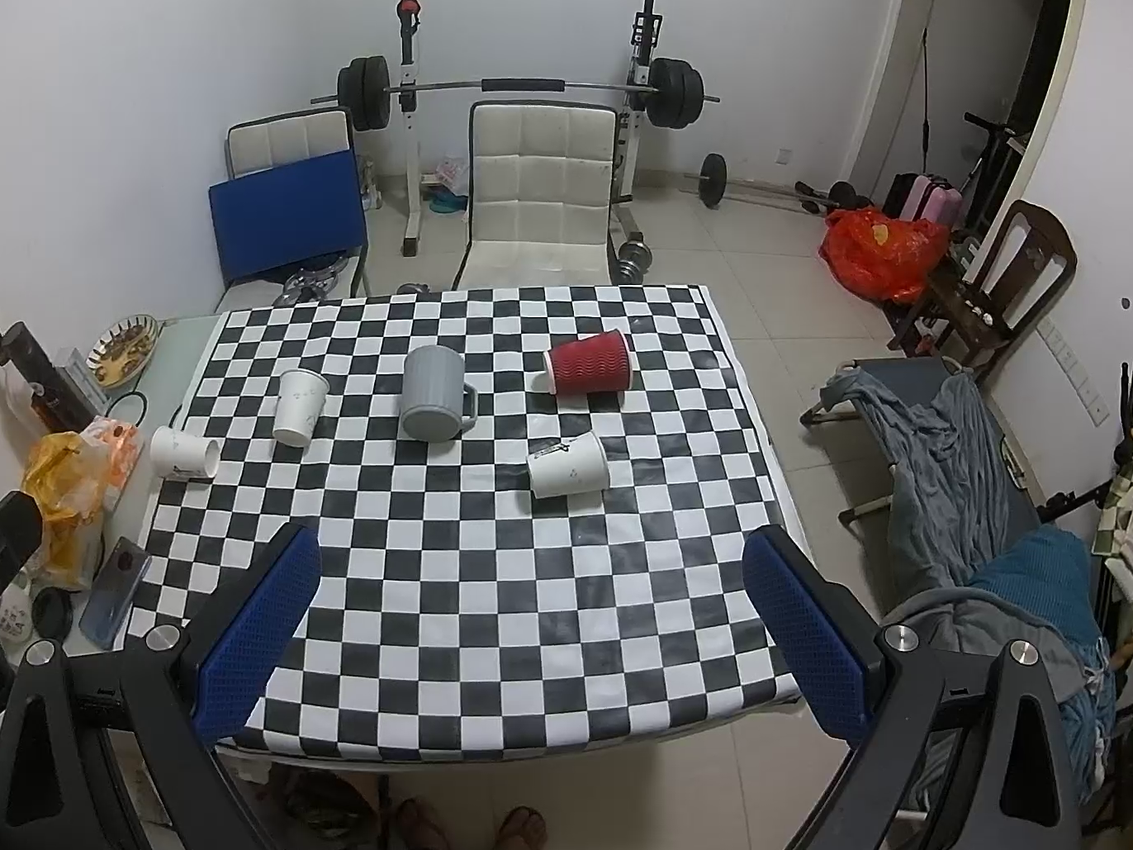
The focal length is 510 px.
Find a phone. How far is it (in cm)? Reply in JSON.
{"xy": [114, 591], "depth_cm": 46.8}
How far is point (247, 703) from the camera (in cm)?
7.0
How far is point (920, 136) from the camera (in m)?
2.257
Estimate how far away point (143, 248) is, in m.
0.882
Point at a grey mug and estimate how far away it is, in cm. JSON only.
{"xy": [436, 394], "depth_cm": 62.1}
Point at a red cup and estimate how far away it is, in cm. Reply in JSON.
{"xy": [589, 363], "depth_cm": 67.9}
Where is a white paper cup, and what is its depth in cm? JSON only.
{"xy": [300, 406], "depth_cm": 62.5}
